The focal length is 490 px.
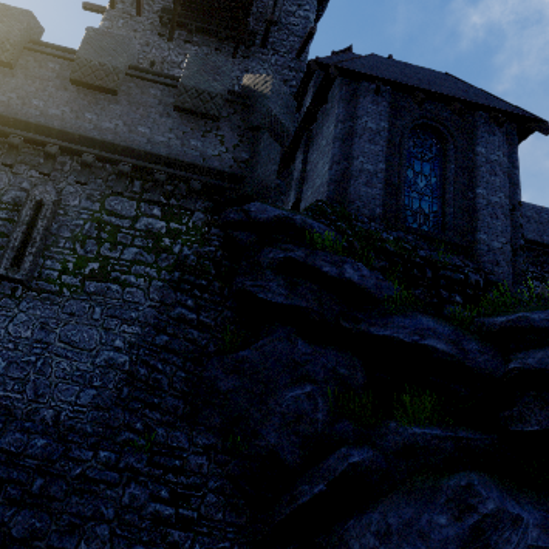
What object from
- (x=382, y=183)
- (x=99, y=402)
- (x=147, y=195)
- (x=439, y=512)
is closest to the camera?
(x=439, y=512)

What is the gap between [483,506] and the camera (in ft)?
27.3

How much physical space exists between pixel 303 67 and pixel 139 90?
11.8m

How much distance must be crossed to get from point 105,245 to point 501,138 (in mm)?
12570

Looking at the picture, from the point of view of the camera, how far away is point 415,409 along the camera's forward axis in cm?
1030

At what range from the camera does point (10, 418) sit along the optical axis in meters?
10.5

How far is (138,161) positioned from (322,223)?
5.18 meters

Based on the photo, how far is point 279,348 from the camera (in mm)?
11579

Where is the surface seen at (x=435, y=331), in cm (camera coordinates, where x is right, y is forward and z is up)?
(332, 1114, -116)

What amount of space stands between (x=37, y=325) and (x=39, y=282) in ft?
3.53

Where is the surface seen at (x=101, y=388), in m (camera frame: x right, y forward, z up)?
(-4.02, 11.24, -2.62)

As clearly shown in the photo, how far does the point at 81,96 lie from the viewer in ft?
42.6

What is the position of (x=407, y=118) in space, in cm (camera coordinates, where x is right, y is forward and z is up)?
(412, 1591, 497)

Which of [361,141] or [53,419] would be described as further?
[361,141]

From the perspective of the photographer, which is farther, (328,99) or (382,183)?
(328,99)

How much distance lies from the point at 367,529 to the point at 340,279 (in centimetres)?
495

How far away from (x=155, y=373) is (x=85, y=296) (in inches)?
101

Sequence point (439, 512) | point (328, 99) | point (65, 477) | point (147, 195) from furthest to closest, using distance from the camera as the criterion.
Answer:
point (328, 99)
point (147, 195)
point (65, 477)
point (439, 512)

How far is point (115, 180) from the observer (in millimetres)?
12815

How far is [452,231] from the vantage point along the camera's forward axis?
14.9 metres

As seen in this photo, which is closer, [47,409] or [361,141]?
[47,409]

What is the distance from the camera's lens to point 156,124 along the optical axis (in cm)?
1330

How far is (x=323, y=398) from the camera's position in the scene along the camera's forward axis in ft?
36.5
